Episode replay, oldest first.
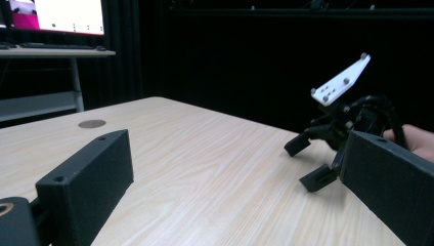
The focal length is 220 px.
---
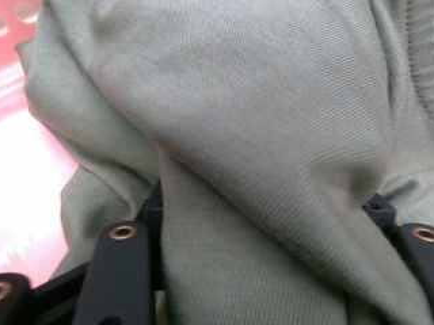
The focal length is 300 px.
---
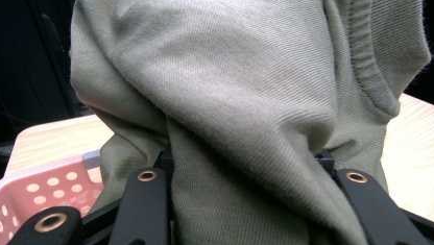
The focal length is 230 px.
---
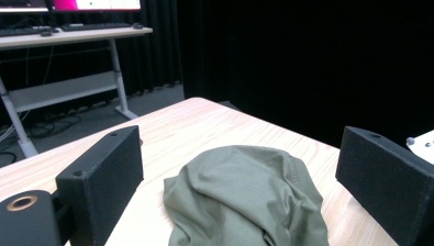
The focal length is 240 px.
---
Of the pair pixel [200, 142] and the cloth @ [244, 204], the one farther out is pixel [200, 142].
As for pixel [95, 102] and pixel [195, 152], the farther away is pixel [95, 102].
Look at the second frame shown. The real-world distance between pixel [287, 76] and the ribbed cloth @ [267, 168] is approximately 0.02 meters.
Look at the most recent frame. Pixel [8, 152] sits 1.55 meters from the camera.
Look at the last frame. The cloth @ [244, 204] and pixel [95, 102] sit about 2.39 meters from each other.
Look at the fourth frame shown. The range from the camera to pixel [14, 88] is 1.70 meters.
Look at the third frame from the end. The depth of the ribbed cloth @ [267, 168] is 0.06 meters.
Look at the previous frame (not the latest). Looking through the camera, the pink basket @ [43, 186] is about 0.20 meters away.
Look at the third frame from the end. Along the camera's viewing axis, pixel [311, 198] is 0.06 meters out.
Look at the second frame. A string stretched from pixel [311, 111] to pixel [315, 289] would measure 0.04 meters.
